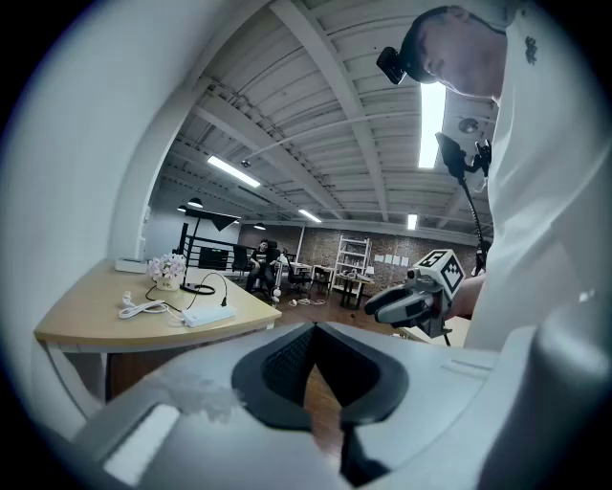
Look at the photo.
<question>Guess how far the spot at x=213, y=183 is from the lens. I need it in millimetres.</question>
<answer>Roughly 4275mm.</answer>
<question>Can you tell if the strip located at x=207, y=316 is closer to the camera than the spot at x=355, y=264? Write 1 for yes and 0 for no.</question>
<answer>1</answer>
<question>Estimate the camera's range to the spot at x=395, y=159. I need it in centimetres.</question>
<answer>Roughly 201.7cm.</answer>
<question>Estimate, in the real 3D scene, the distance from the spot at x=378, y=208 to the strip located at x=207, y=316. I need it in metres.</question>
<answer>Roughly 4.420m in a straight line.</answer>
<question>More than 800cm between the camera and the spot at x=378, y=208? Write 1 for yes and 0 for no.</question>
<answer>0</answer>
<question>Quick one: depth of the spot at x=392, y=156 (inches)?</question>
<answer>It's roughly 78.0in from the lens.</answer>
